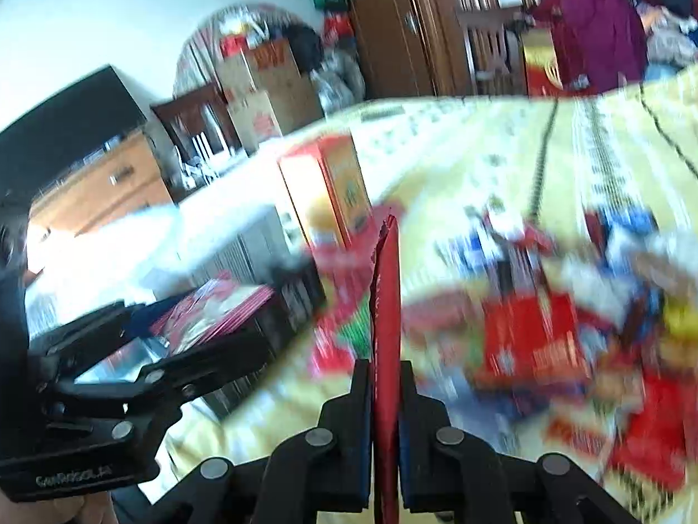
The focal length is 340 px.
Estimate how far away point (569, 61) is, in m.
1.123
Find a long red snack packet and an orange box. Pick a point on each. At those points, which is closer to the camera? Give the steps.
Long red snack packet: at (387, 406), depth ~ 9.0 cm
Orange box: at (322, 173), depth ~ 38.4 cm
Compare the depths: 9.0 < 38.4
Answer: long red snack packet
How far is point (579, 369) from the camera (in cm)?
20.0
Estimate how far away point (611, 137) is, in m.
0.626
